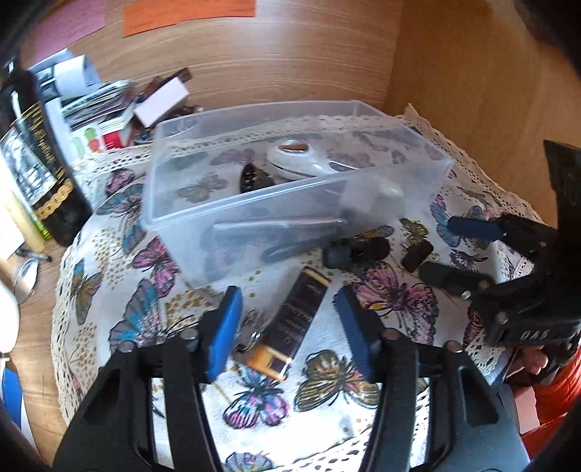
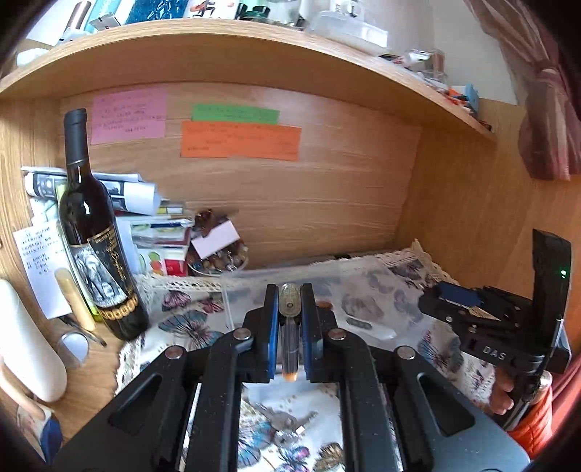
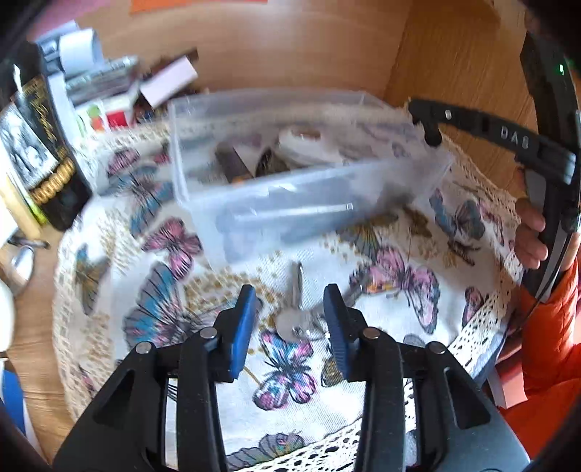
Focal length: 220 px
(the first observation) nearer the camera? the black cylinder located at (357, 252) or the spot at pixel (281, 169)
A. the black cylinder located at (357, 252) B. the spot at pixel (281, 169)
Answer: A
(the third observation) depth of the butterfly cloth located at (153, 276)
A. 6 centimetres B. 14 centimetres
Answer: B
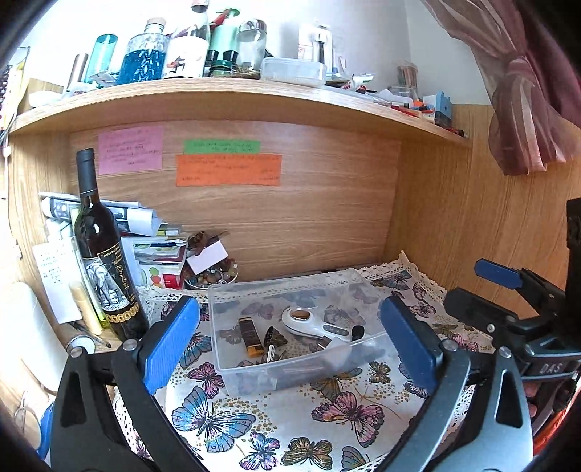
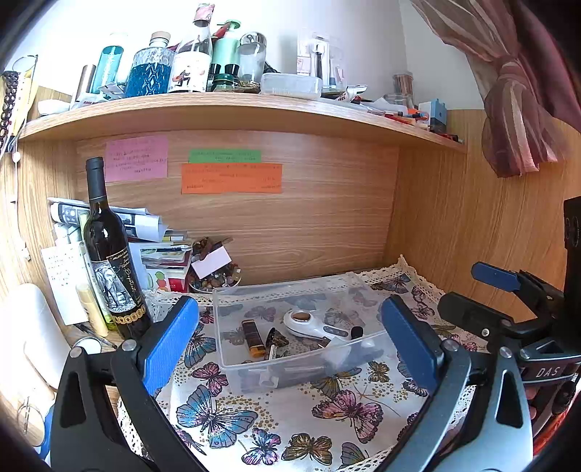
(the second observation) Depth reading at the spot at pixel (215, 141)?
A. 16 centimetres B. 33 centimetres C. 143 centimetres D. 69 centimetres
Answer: B
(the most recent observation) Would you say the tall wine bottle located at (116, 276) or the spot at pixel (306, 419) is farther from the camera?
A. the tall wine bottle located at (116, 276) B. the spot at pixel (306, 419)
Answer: A
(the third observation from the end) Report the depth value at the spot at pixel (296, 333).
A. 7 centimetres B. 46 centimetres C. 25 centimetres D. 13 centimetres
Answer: D
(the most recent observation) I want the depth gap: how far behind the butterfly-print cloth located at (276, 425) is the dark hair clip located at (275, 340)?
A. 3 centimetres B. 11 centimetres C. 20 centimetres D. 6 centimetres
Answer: B
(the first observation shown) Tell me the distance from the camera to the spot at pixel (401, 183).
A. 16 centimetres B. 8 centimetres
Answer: A
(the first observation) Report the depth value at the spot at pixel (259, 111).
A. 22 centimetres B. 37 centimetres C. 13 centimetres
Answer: A
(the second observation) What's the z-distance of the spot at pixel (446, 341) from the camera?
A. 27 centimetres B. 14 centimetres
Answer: A
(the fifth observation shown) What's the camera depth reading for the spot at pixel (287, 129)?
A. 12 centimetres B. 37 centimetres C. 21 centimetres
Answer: B
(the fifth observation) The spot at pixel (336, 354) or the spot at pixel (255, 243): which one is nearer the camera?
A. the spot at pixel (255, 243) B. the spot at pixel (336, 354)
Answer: B
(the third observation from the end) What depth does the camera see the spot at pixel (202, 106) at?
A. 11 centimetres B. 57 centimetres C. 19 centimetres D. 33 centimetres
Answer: C
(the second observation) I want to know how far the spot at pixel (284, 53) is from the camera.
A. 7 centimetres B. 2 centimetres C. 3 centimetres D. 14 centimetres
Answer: D
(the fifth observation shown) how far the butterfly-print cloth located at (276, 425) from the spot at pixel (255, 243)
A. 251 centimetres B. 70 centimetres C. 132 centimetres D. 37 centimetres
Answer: D
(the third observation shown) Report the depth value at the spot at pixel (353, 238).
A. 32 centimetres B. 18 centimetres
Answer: B
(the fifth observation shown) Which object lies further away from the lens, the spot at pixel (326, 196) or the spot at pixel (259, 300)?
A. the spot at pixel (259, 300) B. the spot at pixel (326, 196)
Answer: B
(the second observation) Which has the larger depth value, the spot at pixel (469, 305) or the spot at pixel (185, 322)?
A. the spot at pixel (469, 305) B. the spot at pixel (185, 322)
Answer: B
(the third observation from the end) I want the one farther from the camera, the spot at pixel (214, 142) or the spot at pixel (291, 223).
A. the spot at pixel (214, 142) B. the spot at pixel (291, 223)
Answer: A
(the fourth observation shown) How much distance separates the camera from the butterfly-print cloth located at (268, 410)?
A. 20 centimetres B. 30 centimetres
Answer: A
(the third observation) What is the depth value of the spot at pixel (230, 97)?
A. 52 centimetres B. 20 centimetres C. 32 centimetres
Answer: B
